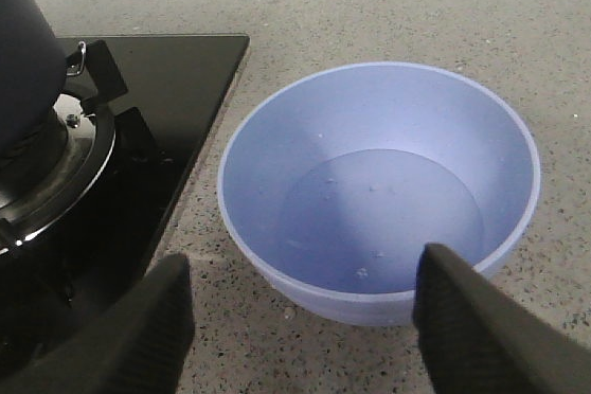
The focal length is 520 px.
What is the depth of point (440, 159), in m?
0.303
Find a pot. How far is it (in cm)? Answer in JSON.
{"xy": [13, 55], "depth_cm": 28.9}
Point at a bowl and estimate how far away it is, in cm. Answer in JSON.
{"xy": [366, 162], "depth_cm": 32.1}
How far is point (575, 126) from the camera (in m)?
0.336
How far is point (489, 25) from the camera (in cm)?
42.6
